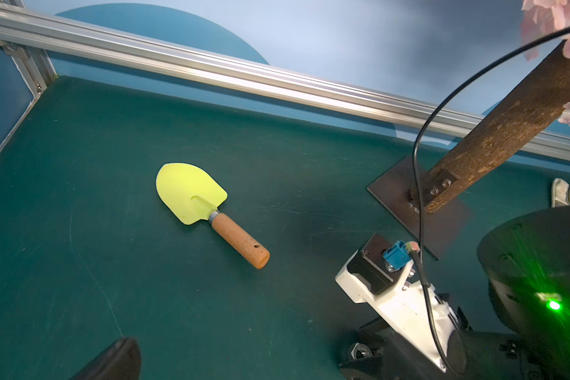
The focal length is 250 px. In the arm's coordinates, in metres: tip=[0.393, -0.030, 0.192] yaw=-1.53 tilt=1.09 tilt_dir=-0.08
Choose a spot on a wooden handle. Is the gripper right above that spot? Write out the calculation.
Wooden handle: pixel (236, 236)
Where the gripper would land: (220, 363)
Error right in the picture: about 0.006 m
Error up in the picture: about 0.114 m
Picture right, in the arm's axes = (cos(yaw), sin(yaw)) = (cos(-1.53), sin(-1.53)) = (0.041, -0.999)
Picture up, in the arm's axes = (-sin(yaw), cos(yaw)) = (0.999, 0.041)
Move = error right * picture right + error up * picture up = 0.006 * (0.041, -0.999) + 0.114 * (0.999, 0.041) = (0.114, -0.001) m
New position = tip + move = (0.393, -0.030) + (0.114, -0.001) = (0.507, -0.031) m
Distance to move = sqrt(0.114^2 + (-0.001)^2) = 0.114 m
Lined up (within 0.02 m)? 0.114 >= 0.02, so no
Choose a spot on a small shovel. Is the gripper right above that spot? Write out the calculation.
Small shovel: pixel (192, 194)
Where the gripper would land: (220, 363)
Error right in the picture: about -0.053 m
Error up in the picture: about 0.174 m
Picture right, in the arm's axes = (cos(yaw), sin(yaw)) = (cos(-1.53), sin(-1.53)) = (0.041, -0.999)
Picture up, in the arm's axes = (-sin(yaw), cos(yaw)) = (0.999, 0.041)
Move = error right * picture right + error up * picture up = -0.053 * (0.041, -0.999) + 0.174 * (0.999, 0.041) = (0.172, 0.060) m
New position = tip + move = (0.393, -0.030) + (0.172, 0.060) = (0.565, 0.030) m
Distance to move = sqrt(0.172^2 + 0.060^2) = 0.182 m
Lined up (within 0.02 m)? 0.182 >= 0.02, so no
